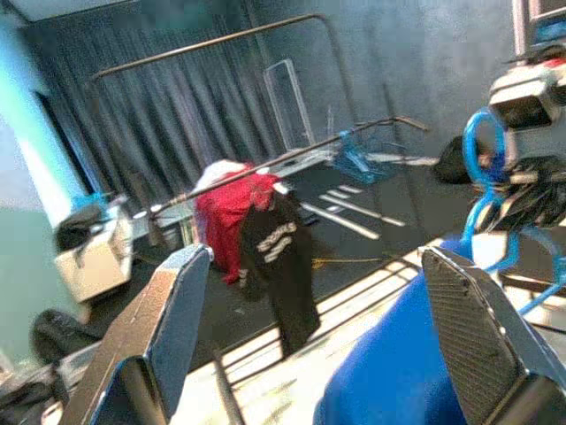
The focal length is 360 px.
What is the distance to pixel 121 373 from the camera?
64mm

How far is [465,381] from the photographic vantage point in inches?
3.19

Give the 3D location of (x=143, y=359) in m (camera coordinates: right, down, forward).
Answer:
(-0.026, 0.027, 0.066)

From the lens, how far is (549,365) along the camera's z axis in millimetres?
65

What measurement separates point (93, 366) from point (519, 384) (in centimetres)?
7.9

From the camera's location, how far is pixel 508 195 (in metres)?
0.32

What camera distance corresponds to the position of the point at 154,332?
0.231ft

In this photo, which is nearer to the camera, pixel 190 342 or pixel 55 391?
pixel 190 342

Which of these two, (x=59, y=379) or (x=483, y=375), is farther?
(x=59, y=379)

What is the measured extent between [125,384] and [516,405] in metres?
0.07

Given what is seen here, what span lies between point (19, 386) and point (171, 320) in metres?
1.28

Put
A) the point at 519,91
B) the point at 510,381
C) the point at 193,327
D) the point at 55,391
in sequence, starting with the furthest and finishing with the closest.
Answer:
the point at 55,391, the point at 519,91, the point at 193,327, the point at 510,381

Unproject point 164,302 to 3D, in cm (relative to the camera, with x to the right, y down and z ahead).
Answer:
(-2.6, 1.9, 7.7)

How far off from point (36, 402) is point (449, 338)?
129.1 centimetres

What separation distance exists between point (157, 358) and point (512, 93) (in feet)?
1.16

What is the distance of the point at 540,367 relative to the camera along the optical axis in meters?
0.07

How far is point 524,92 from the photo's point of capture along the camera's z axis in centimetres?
30.1

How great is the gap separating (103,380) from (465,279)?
80 millimetres

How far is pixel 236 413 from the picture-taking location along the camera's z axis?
3.696 feet

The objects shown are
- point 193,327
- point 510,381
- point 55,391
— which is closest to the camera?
point 510,381

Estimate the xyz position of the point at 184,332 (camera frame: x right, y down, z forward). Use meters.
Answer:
(-0.023, 0.028, 0.083)

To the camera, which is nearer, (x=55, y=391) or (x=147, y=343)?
(x=147, y=343)

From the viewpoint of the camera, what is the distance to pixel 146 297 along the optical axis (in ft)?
0.26
